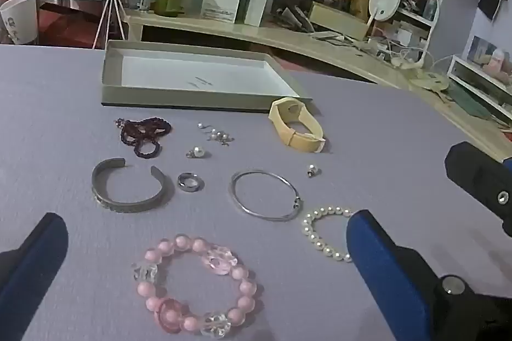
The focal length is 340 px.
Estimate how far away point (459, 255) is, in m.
0.268
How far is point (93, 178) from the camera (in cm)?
28.6
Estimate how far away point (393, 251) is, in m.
0.082
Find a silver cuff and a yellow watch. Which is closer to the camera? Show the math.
Silver cuff: at (138, 206), depth: about 26.9 cm
Yellow watch: at (288, 109), depth: about 43.6 cm
Depths: 26.9 < 43.6
Answer: silver cuff
